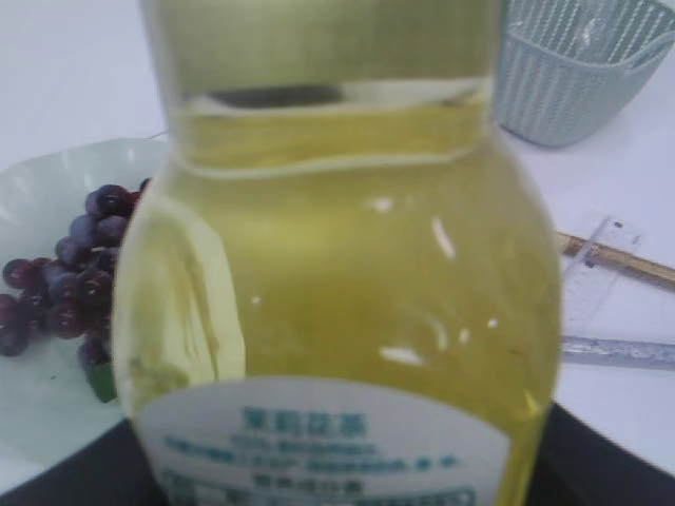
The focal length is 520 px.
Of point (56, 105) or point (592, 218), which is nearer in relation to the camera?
point (592, 218)

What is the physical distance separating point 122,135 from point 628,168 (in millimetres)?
426

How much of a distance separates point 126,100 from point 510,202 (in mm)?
346

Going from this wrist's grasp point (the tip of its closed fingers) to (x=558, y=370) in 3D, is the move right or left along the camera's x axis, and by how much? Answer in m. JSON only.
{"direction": "right", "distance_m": 0.133}

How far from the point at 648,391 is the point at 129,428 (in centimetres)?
32.6

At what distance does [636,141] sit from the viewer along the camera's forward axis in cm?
45.8

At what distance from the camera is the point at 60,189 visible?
0.354 meters

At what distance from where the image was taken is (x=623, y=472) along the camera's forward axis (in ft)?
0.222

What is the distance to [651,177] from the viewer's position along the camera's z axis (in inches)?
16.98

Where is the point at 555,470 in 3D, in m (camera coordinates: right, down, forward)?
(0.028, 0.031, 0.068)

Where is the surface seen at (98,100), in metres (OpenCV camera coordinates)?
(-0.214, -0.121, 0.469)

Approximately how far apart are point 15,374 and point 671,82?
60.2 centimetres

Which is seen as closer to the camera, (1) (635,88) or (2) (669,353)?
(2) (669,353)

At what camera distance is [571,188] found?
16.56 inches

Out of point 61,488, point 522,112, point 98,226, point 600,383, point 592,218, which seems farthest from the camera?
point 522,112

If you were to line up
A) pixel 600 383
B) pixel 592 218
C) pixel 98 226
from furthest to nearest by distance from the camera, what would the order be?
pixel 592 218
pixel 600 383
pixel 98 226

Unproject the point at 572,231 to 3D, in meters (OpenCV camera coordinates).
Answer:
(0.176, -0.003, 0.392)

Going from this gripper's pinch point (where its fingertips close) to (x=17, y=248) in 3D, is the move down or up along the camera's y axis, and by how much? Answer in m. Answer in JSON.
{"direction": "up", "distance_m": 0.024}

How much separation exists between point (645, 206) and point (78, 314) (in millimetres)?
404

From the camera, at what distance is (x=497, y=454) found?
8.4cm

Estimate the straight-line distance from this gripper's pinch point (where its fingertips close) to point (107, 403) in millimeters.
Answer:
230

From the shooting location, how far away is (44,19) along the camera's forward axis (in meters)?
0.545

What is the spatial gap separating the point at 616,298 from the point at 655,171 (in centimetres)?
14.7

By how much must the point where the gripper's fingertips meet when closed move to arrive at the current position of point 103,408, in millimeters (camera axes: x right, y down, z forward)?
(-135, 66, 176)

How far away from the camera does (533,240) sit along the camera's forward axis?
384 millimetres

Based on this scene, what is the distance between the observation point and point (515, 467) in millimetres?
76

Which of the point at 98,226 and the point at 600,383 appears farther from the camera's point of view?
the point at 600,383
